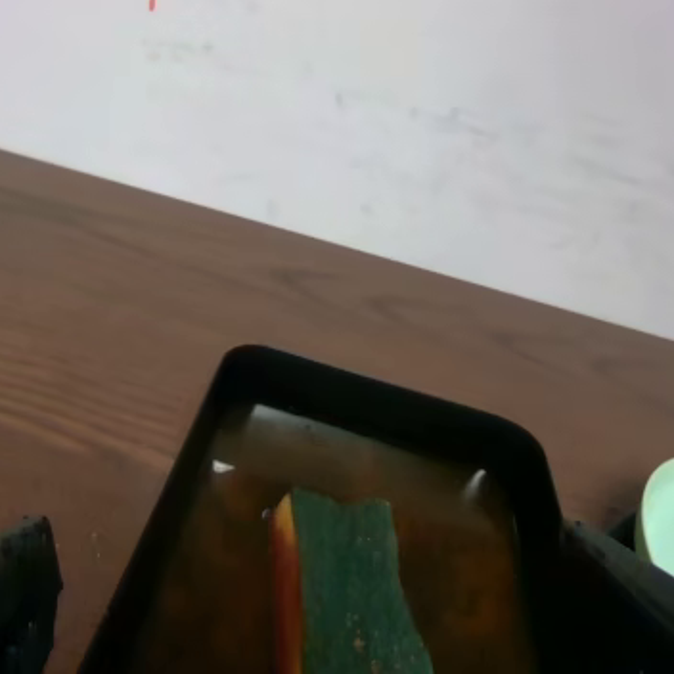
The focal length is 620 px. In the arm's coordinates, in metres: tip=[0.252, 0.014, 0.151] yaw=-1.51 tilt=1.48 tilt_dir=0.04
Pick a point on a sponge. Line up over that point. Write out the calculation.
Sponge: at (345, 579)
Spot straight below the gripper: below the picture
Error right in the picture: about 0.054 m
Error up in the picture: about 0.101 m
Picture right, in the arm's axes = (cos(yaw), sin(yaw)) = (cos(-1.51), sin(-1.51)) = (0.061, -0.998)
Picture up, in the arm's axes = (-sin(yaw), cos(yaw)) = (0.998, 0.061)
Move = error right * picture right + error up * picture up = 0.054 * (0.061, -0.998) + 0.101 * (0.998, 0.061) = (0.104, -0.048) m
Target = tip + move = (0.252, 0.014) + (0.104, -0.048) = (0.356, -0.034) m
Length of the move = sqrt(0.104^2 + (-0.048)^2) = 0.115 m
Lined up already (within 0.02 m)? 0.115 >= 0.02, so no
